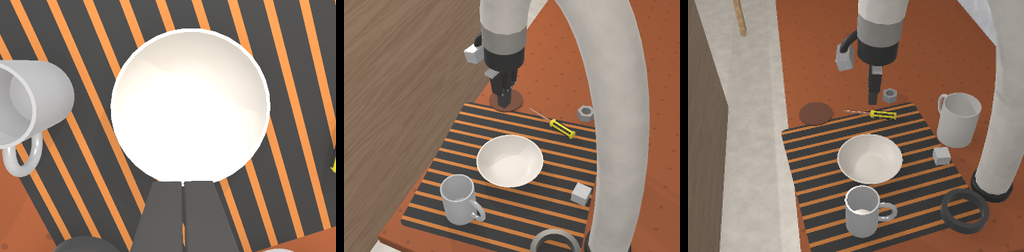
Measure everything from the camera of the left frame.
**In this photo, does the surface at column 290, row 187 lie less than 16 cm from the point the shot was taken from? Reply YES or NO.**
NO

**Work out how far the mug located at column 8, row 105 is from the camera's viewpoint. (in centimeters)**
About 30.1 cm

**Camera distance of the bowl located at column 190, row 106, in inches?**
About 12.1 in

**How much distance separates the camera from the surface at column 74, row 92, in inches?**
About 12.2 in

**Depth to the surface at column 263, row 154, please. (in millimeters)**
About 320 mm

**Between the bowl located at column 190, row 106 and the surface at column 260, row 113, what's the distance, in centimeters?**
About 7.1 cm

